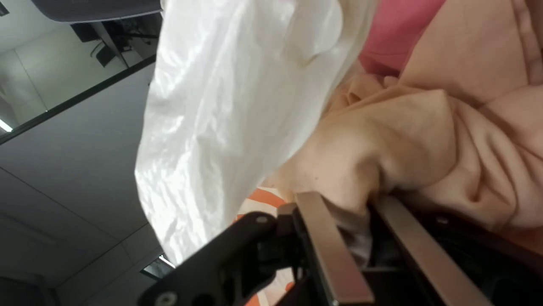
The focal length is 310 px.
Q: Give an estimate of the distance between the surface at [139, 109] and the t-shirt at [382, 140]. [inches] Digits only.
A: 156.7
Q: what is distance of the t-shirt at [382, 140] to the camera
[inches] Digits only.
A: 4.6
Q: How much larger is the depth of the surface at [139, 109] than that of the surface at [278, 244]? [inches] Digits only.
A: 142.2
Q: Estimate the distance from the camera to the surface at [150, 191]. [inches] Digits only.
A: 6.4
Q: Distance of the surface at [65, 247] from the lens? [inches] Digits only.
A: 179.8
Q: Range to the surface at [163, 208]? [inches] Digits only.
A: 6.3
